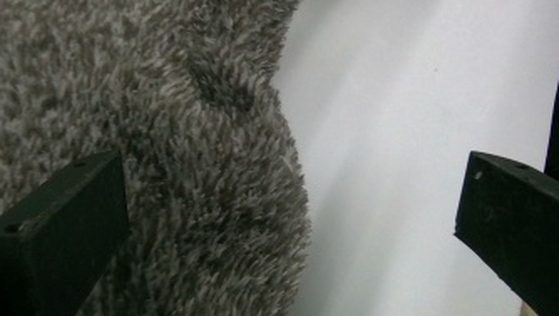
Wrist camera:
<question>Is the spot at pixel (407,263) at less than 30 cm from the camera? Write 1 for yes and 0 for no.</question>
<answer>1</answer>
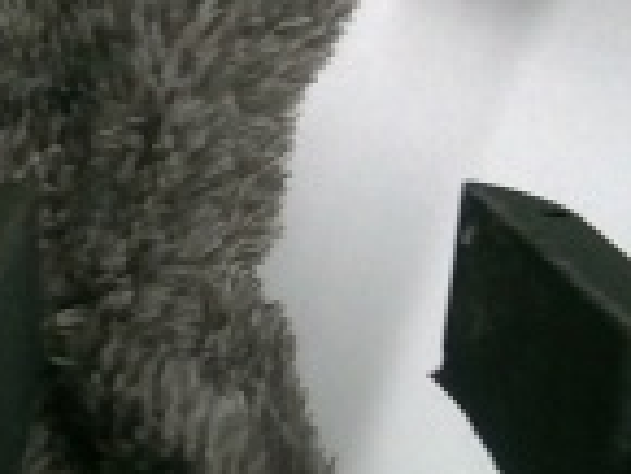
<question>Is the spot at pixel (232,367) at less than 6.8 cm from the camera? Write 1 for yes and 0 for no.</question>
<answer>0</answer>
